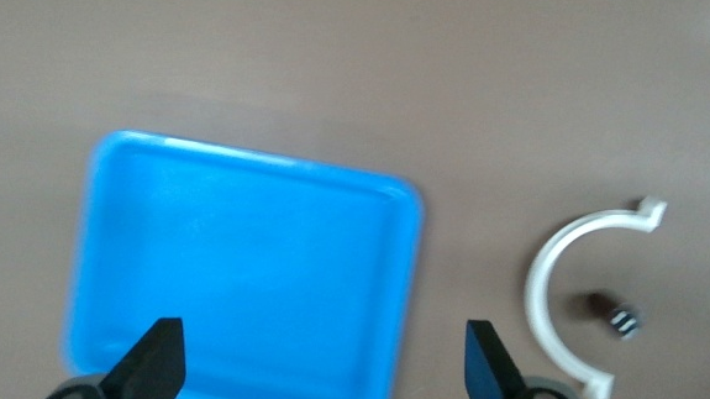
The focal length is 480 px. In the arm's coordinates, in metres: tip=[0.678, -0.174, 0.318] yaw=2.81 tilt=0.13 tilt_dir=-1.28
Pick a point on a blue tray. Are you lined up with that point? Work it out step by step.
Blue tray: pixel (280, 257)
Going straight down, the gripper lands at: (369, 231)
Offset right in the picture ≈ -0.091 m
Offset up in the picture ≈ -0.026 m
Picture right, in the arm's axes = (cos(yaw), sin(yaw)) = (cos(2.81), sin(2.81)) = (-0.946, 0.326)
Picture up, in the arm's axes = (-sin(yaw), cos(yaw)) = (-0.326, -0.946)
Move = offset right · picture right + offset up · picture up = -0.091 · (-0.946, 0.326) + (-0.026) · (-0.326, -0.946) = (0.095, -0.005) m
Goal = tip + move = (0.678, -0.174) + (0.095, -0.005) = (0.773, -0.179) m
Length of the move = √(0.095² + (-0.005)²) = 0.095 m
Lined up (within 0.02 m)? 0.095 ≥ 0.02, so no
